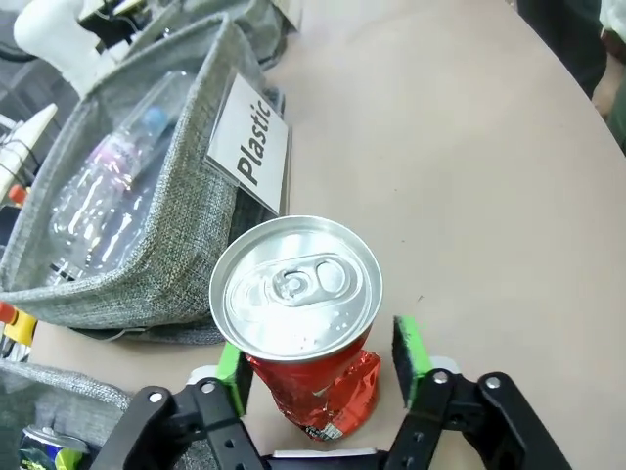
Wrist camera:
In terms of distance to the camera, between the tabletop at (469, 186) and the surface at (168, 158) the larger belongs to the tabletop at (469, 186).
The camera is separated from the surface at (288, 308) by 9.7 cm.
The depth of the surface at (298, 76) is 38.7 cm.
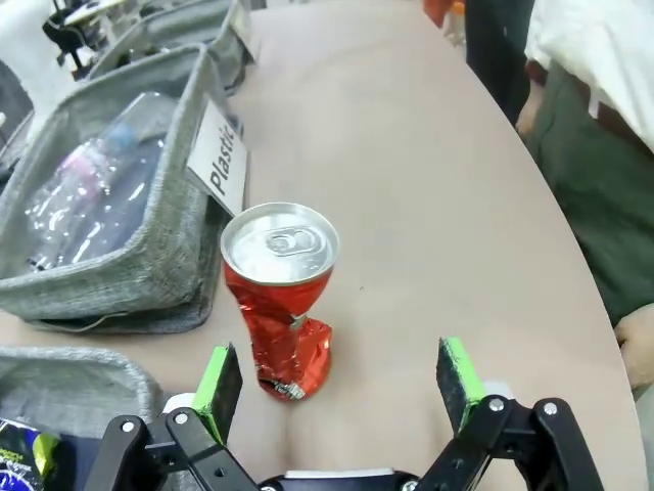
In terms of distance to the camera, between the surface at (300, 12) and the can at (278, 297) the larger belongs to the surface at (300, 12).
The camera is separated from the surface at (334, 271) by 29.1 cm.
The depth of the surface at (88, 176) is 32.3 cm.
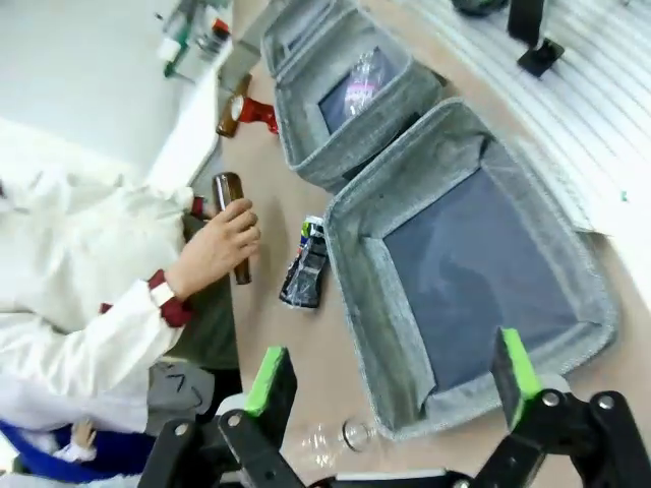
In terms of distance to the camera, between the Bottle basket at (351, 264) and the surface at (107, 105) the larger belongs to the surface at (107, 105).
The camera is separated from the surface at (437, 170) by 41.2 cm.
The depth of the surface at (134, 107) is 222.9 cm.
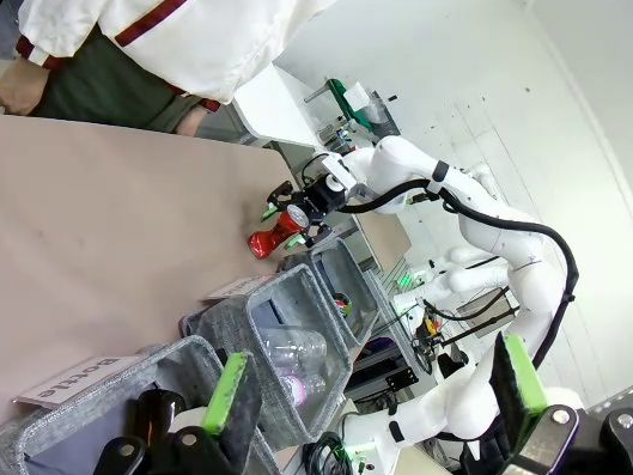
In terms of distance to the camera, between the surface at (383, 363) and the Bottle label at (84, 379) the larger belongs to the surface at (383, 363).
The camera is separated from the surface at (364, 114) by 239.8 cm.
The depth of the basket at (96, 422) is 36.9 cm.
